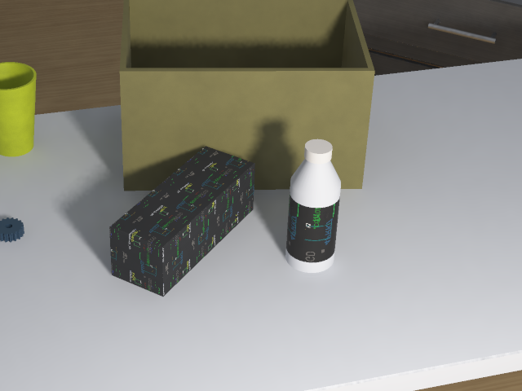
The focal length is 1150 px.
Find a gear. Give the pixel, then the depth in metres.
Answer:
[11,230], 1.346 metres

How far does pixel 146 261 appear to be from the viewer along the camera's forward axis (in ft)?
4.133

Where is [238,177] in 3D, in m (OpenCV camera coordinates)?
(-0.026, -0.021, 1.350)

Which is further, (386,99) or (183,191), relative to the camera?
(386,99)

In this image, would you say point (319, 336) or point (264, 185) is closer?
point (319, 336)

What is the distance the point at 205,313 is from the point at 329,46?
0.474m

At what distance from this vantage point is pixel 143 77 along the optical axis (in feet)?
4.425

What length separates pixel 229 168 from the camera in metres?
1.365

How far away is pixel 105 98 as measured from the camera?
3.012 meters

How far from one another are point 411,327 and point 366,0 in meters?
1.228

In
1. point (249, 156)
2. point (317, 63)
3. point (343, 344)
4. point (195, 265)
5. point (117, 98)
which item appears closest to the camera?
point (343, 344)

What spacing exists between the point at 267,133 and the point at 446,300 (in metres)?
0.300

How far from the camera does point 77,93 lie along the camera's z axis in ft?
9.942

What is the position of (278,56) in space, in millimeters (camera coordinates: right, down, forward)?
(24, -188, 1564)

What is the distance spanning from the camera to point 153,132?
1.393m

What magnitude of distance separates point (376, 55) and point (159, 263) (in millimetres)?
1511

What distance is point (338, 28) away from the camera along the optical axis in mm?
1546

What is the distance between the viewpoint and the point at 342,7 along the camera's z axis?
1.528 meters
